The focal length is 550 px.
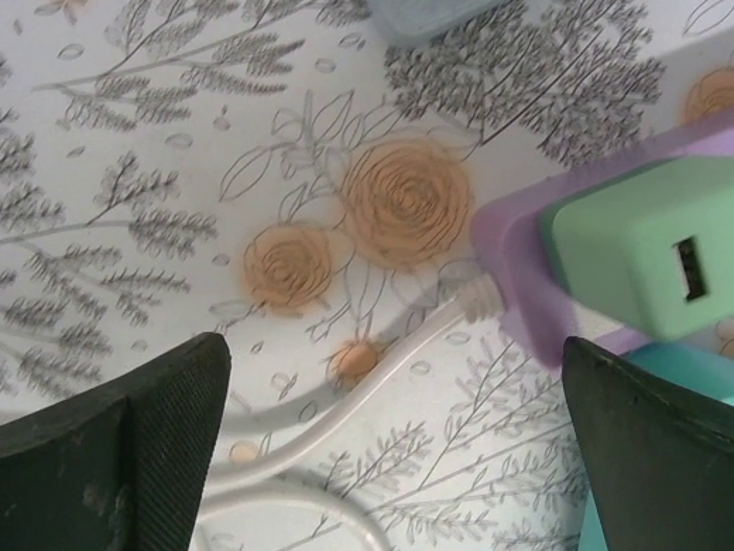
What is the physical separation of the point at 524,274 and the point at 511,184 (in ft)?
0.126

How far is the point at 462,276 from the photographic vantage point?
177 millimetres

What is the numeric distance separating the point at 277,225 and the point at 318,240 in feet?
0.044

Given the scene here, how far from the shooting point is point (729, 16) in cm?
16.6

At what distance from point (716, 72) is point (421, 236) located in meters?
0.107

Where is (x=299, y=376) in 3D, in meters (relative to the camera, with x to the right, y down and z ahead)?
(-0.022, 0.033, 0.181)

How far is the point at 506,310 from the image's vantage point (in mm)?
165

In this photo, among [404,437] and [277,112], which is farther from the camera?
[404,437]

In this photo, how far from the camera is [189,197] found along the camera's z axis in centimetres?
16.8

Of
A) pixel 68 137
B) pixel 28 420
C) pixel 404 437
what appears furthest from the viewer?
pixel 404 437

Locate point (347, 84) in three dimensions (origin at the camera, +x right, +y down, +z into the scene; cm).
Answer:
(-0.6, -5.7, 16.4)

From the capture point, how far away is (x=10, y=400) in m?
0.176

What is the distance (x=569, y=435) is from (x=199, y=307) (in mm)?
133

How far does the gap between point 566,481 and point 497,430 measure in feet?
0.111

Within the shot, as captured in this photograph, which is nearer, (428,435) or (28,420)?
(28,420)

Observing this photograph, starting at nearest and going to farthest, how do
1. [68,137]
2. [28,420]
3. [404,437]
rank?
[28,420] < [68,137] < [404,437]

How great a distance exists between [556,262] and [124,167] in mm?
125

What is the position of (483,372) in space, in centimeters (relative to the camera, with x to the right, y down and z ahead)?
(3.9, 3.2, 18.4)

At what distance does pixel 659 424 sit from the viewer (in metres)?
0.091

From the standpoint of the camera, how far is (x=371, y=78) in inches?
6.45

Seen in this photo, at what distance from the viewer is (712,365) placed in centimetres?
14.6

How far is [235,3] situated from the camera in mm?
158

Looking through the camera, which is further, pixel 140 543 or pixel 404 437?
pixel 404 437
